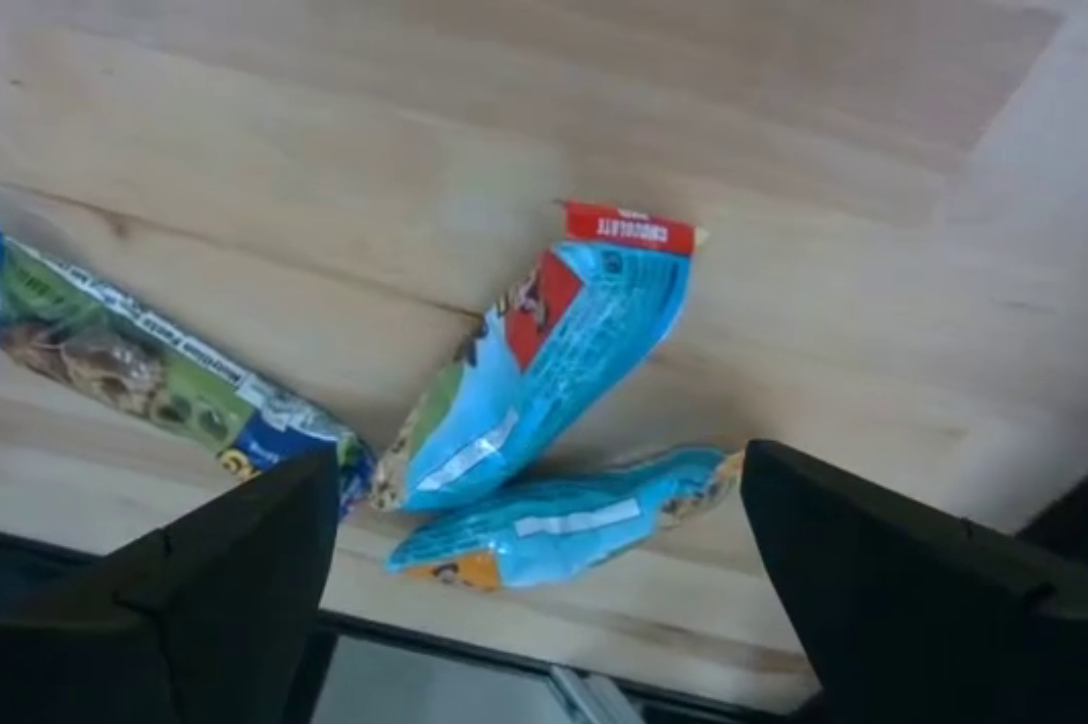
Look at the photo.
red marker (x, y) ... red marker not found
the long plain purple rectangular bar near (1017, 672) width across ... long plain purple rectangular bar not found
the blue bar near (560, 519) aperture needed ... 1 inch
